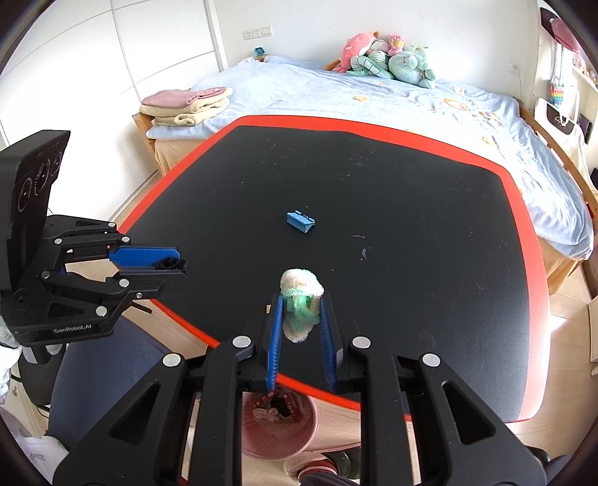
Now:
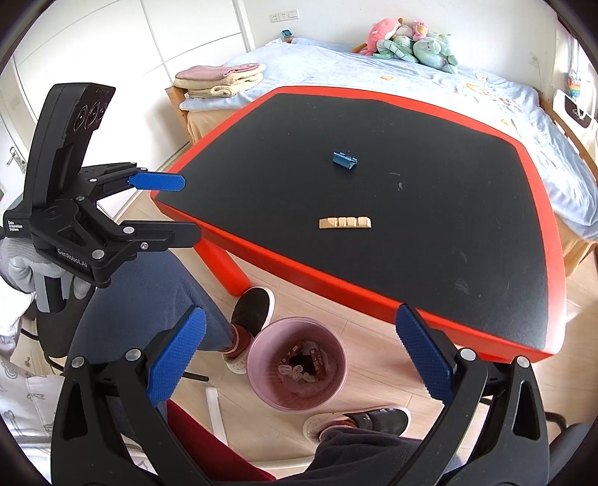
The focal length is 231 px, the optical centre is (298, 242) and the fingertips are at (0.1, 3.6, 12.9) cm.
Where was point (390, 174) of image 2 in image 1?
[353, 237]
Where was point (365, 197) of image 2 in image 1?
[321, 270]
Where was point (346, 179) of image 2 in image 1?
[300, 247]
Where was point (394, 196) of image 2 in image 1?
[357, 267]
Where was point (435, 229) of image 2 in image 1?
[402, 308]
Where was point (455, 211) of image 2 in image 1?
[428, 280]
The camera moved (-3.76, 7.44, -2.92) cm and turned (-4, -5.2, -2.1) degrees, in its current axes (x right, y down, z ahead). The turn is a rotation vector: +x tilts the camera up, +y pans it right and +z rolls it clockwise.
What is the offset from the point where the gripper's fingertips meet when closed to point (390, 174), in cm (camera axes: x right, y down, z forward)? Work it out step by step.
Match in image 1: (353, 237)
Lens distortion: too large to triangulate
Estimated depth ≈ 30.1 cm
Right of the camera ≈ 13.1 cm
Down from the camera ≈ -9.7 cm
From the fingertips = (right, down, depth) - fingertips = (13.1, -9.7, 30.1) - (0.1, 3.6, 12.9) = (13.0, -13.3, 17.2) cm
Would the fingertips close on that exact spot? no
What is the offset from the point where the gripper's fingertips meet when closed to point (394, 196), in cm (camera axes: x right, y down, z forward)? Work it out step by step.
Match in image 1: (357, 267)
Lens distortion: too large to triangulate
Estimated depth ≈ 27.8 cm
Right of the camera ≈ 12.5 cm
Down from the camera ≈ -6.1 cm
From the fingertips = (right, down, depth) - fingertips = (12.5, -6.1, 27.8) - (0.1, 3.6, 12.9) = (12.4, -9.7, 14.9) cm
Would the fingertips close on that exact spot? no
